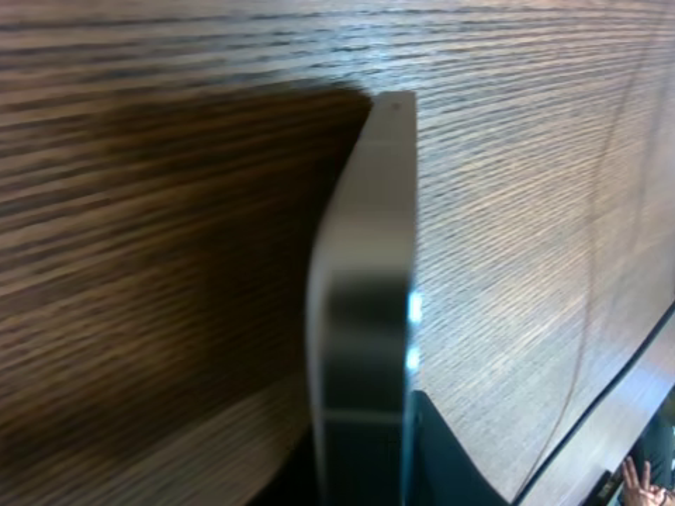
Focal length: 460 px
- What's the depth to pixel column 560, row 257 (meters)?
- about 0.179 meters
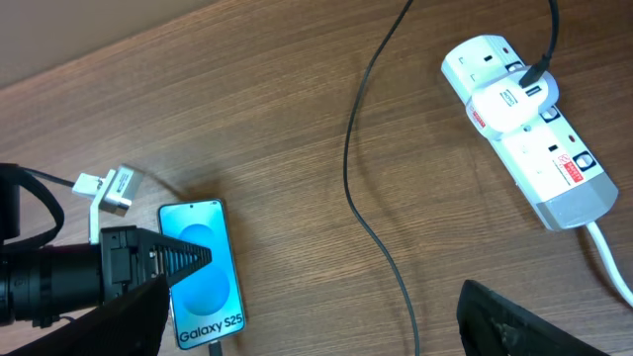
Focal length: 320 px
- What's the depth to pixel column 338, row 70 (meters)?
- about 0.381 meters
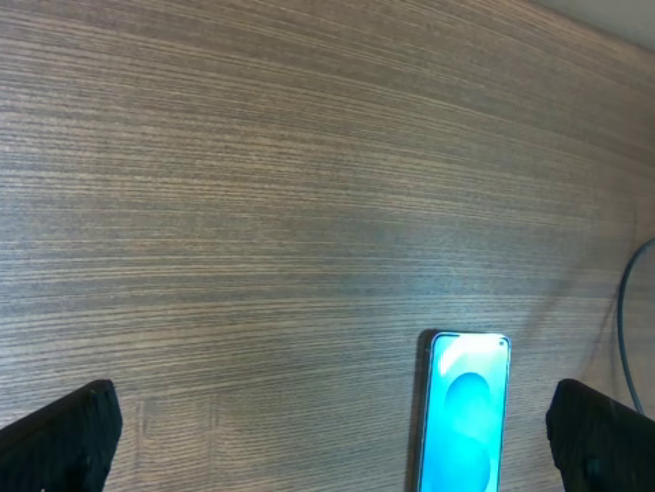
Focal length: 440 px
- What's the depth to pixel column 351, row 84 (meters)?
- about 0.281 meters
